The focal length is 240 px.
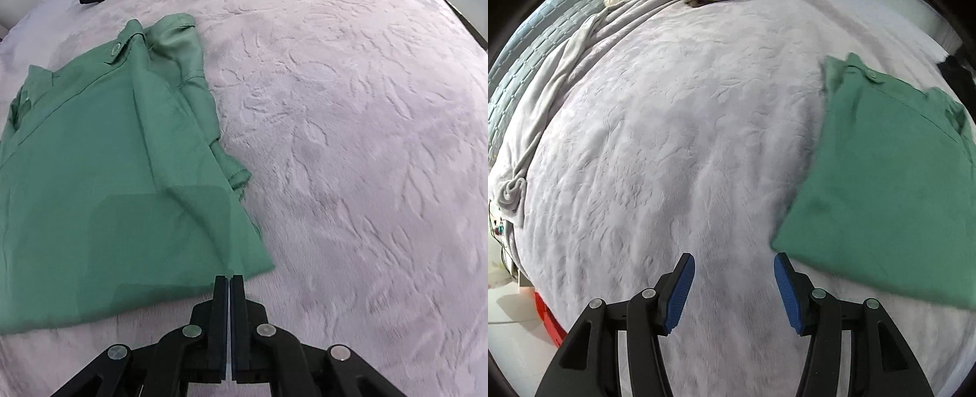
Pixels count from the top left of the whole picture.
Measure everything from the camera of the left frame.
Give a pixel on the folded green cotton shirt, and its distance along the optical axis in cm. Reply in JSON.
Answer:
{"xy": [110, 191], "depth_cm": 14.4}

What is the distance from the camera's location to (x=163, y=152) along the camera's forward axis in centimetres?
13.9

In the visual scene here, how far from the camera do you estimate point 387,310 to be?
94 mm

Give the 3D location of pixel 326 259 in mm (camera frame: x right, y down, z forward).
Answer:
(42, 29, 112)

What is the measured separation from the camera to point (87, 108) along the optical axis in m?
0.166

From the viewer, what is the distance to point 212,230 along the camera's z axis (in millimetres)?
128

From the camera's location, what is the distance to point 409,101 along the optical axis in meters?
0.118

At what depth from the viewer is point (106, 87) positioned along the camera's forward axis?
0.169 metres

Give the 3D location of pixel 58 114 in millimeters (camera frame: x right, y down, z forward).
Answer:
(-178, -89, 172)

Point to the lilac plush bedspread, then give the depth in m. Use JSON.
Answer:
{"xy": [371, 152], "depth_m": 0.120}

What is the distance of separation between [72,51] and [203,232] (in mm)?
297

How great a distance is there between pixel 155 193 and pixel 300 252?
0.296 feet

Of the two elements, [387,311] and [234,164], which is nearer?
[387,311]

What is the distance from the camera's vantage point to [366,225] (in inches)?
4.42

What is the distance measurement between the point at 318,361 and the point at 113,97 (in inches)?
8.47

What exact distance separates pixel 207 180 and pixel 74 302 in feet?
0.435

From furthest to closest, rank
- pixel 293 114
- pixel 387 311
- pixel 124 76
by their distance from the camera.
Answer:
pixel 124 76 > pixel 293 114 > pixel 387 311

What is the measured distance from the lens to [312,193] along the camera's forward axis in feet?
0.410

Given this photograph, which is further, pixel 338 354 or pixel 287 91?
pixel 287 91
